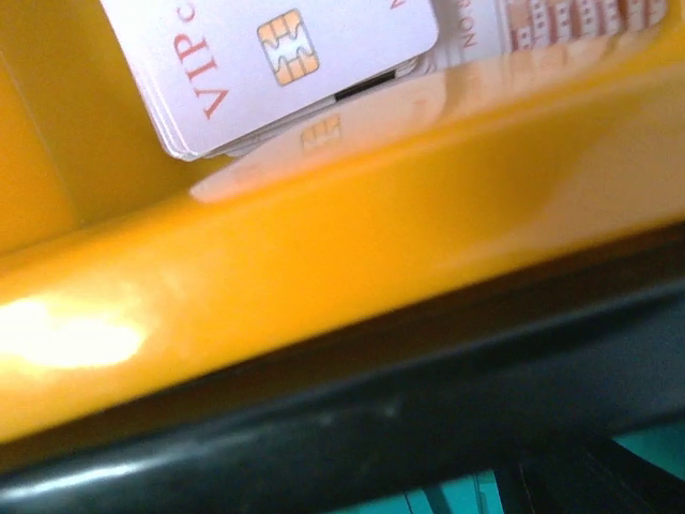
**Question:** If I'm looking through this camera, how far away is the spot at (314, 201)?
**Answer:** Around 1.7 inches.

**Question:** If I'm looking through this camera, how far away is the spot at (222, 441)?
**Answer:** Around 1.7 inches.

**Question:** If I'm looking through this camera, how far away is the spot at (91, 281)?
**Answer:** Around 1.7 inches.

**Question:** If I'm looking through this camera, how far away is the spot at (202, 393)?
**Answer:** Around 1.8 inches.

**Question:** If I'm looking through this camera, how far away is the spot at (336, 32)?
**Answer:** Around 3.2 inches.

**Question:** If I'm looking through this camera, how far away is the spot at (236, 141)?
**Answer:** Around 3.5 inches.

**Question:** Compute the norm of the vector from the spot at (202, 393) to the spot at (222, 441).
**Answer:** Around 0.2 inches.

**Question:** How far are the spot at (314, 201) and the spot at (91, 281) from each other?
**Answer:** Around 1.0 inches.

